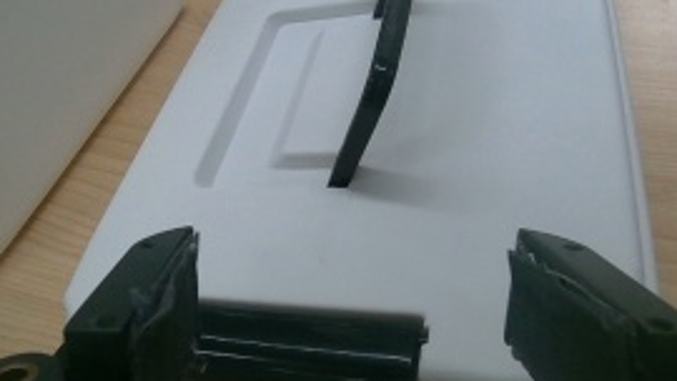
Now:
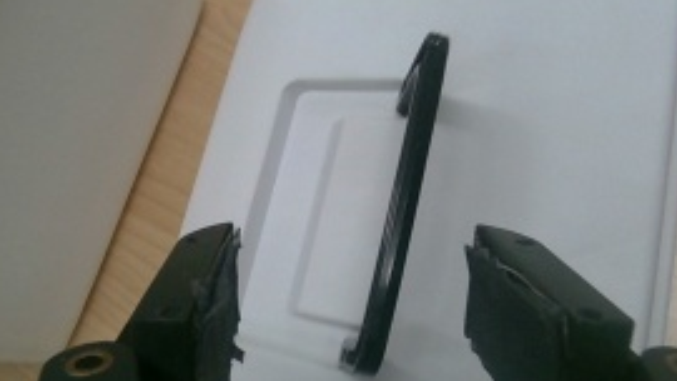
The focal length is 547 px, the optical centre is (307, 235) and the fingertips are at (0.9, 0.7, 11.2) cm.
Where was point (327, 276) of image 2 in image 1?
[311, 127]
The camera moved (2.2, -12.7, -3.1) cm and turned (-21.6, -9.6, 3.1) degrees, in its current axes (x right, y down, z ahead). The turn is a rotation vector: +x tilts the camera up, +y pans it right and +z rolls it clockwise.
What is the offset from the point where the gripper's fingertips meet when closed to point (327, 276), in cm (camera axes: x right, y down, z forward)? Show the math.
Match in image 1: (311, 127)
Lens distortion: small
With the camera's turn undone = (311, 127) rotated by (21.6, 9.6, -3.1) degrees = (400, -124)
Parallax in y = -124 - 276 = -400 px
Pixels from centre = -124 - 235 = -359 px
Depth = (focal length * move down - pixels from centre * move ahead) / parallax = (547 * (-12.7) - (-359) * (-3.1)) / (-400) = (-6946.9 - 1112.9) / (-400) = -8059.8 / (-400) = 20.1 cm
Right of the camera = (x - centre x) * depth / focal length = (327 - 307) * 20.1 / 547 = 0.7 cm
Down from the camera = (y - centre y) * depth / focal length = (276 - 235) * 20.1 / 547 = 1.5 cm
Offset = (right, down, depth) - fingertips = (0.7, 1.5, 20.1) - (0.9, 0.7, 11.2) = (-0.2, 0.8, 8.9) cm
Between the fingers? no
